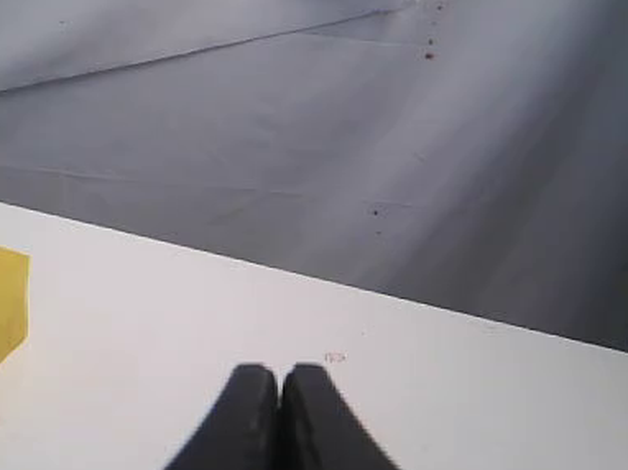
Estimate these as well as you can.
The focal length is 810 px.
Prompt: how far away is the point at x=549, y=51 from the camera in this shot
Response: About 40.9 inches from the camera.

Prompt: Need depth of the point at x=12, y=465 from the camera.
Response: The camera is 14.7 inches from the point at x=12, y=465.

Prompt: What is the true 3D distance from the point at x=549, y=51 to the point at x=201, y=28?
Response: Around 17.4 inches.

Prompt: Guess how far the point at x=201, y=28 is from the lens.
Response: Roughly 41.2 inches from the viewpoint.

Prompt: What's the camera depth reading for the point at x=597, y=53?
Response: Its depth is about 40.8 inches.

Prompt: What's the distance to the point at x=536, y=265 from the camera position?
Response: I'd estimate 44.8 inches.

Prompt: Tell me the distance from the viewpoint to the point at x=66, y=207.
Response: Somewhere near 44.7 inches.

